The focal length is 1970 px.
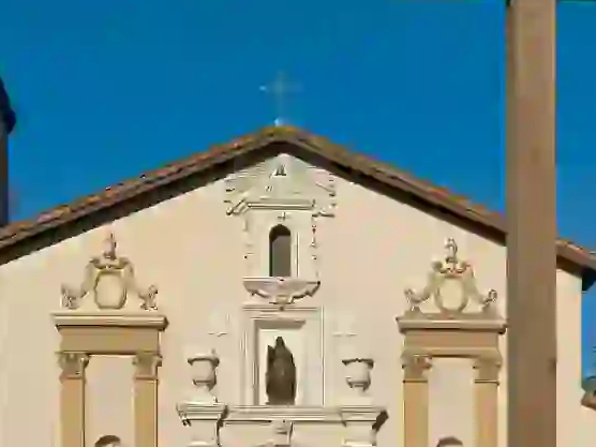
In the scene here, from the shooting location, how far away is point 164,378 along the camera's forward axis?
93.2 ft

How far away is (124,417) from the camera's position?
28.3 m

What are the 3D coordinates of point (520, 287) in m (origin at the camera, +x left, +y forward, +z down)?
(-0.79, 7.08, 0.23)

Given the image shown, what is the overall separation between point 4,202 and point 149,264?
12.3 ft

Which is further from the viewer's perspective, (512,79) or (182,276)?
(182,276)

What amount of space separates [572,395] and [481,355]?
1.45 meters

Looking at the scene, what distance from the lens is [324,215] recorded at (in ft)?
94.8

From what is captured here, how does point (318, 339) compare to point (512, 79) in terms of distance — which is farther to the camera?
point (318, 339)

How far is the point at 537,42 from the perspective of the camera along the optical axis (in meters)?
7.14

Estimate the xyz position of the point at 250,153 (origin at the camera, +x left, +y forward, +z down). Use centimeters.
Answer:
(70, 2883, -102)

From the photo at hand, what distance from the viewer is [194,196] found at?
2887 centimetres

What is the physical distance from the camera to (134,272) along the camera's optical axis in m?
28.6

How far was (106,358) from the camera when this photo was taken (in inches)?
1115

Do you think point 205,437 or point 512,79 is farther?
point 205,437

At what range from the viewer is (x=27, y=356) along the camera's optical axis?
28327mm

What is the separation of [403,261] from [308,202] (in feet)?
5.37

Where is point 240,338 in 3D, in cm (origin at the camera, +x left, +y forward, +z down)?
(83, 2858, 166)

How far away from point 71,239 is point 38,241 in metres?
0.49

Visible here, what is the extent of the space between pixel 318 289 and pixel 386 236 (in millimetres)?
1279

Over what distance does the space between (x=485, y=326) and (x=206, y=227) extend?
4.29 metres

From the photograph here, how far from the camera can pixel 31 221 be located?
28.4 metres
